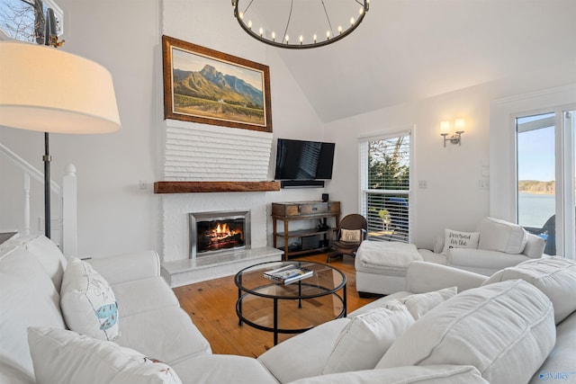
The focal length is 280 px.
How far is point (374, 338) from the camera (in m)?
0.868
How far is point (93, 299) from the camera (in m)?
1.253
